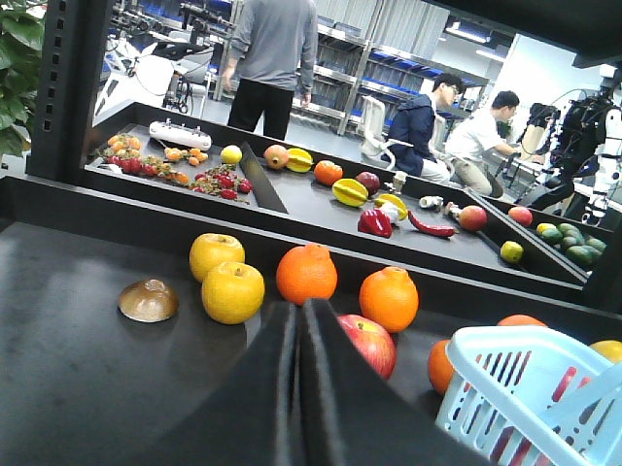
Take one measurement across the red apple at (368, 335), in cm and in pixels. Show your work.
True size ≈ 7.7 cm
Opposite edges: (352, 314), (394, 368)
Apparent size = sqrt((394 - 352)^2 + (368 - 314)^2) = 68 px
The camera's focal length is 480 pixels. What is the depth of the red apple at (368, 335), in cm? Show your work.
Depth = focal length * true size / apparent size = 480 * 7.7 / 68 = 54.4 cm
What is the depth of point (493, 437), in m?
0.405
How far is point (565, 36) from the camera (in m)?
0.834
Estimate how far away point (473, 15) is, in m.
0.848
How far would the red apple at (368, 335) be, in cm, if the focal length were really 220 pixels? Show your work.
Depth = focal length * true size / apparent size = 220 * 7.7 / 68 = 24.9 cm
